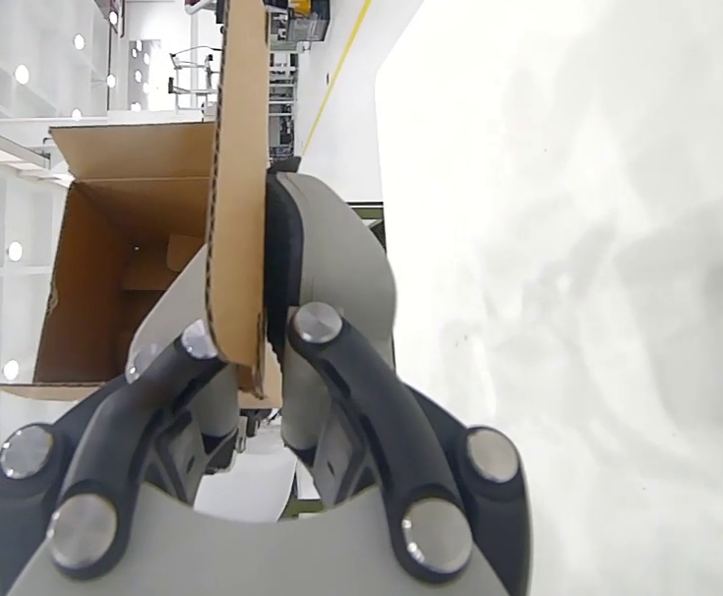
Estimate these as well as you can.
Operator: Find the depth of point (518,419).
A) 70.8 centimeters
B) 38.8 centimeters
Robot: B
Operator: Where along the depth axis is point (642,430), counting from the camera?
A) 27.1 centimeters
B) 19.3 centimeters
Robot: A
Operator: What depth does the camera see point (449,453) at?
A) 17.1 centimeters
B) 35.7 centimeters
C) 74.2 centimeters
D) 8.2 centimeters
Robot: D
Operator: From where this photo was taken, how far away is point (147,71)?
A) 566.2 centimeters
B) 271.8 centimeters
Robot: A
